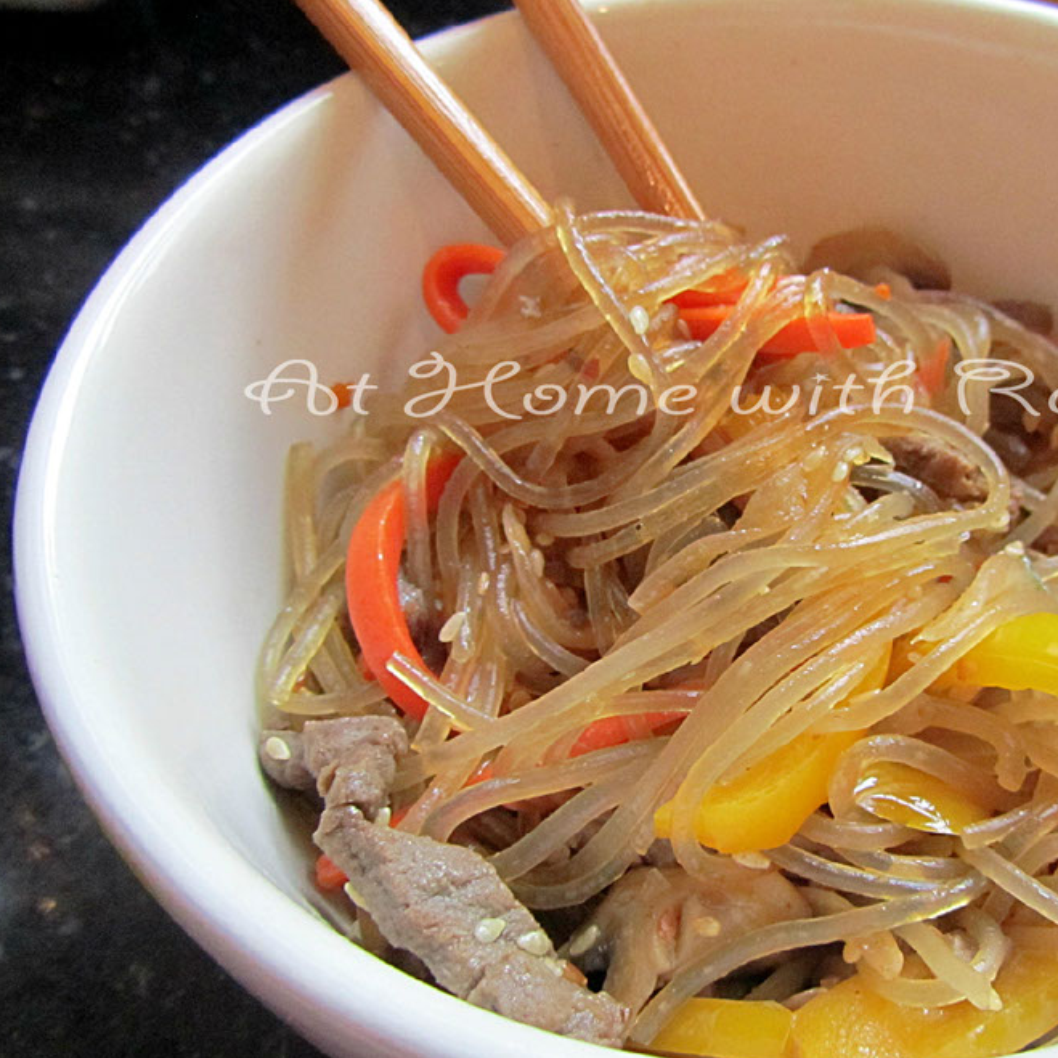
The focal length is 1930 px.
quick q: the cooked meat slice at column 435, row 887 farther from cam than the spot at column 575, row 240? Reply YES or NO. NO
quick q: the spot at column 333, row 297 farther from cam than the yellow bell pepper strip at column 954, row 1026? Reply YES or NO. YES
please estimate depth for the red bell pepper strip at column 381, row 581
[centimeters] 20.2 cm
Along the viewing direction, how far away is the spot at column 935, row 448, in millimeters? 211 mm
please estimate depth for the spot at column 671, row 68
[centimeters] 23.1 cm
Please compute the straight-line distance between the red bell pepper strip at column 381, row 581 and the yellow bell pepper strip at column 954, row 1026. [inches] 2.9 in
